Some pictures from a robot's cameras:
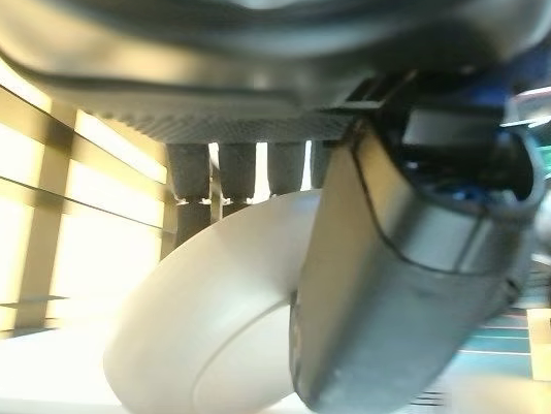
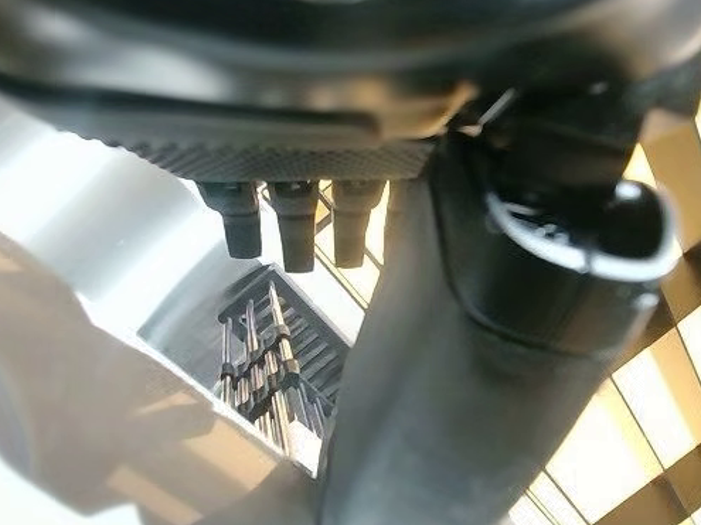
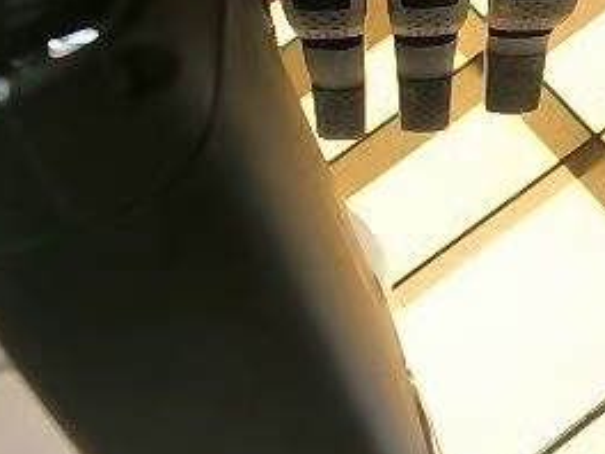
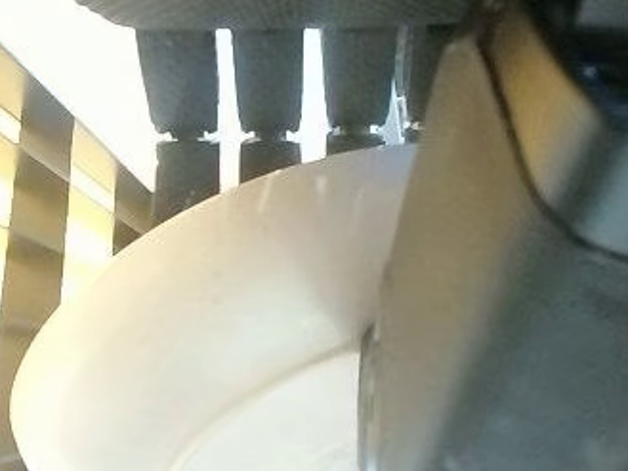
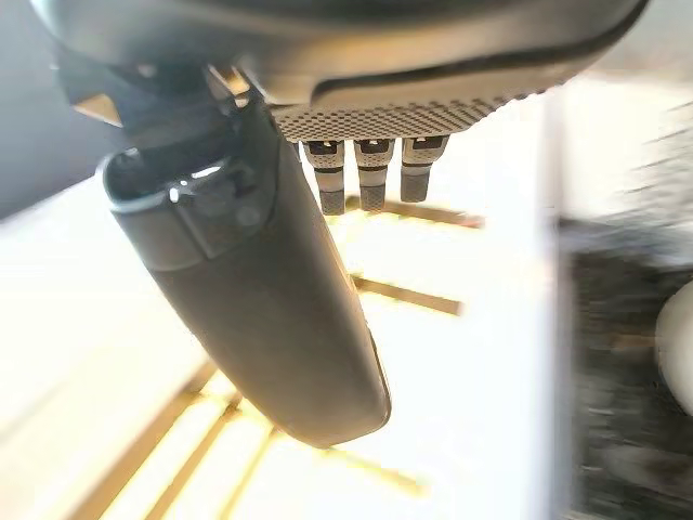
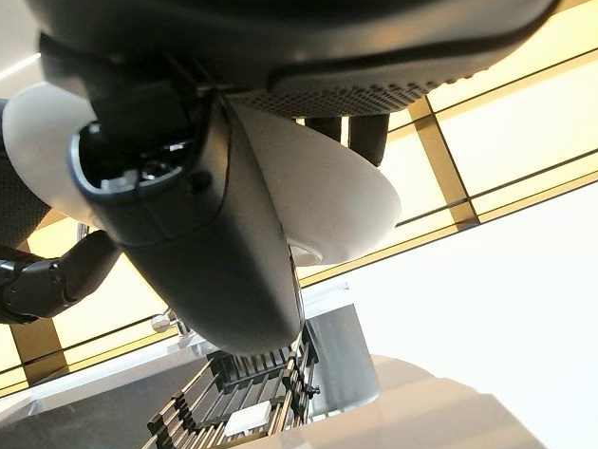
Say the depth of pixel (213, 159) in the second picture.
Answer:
0.079 m
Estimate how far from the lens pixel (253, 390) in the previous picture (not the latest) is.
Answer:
0.075 m
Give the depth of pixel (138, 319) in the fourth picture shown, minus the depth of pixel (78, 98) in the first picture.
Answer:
0.040 m
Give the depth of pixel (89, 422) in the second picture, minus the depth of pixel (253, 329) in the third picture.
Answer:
0.027 m
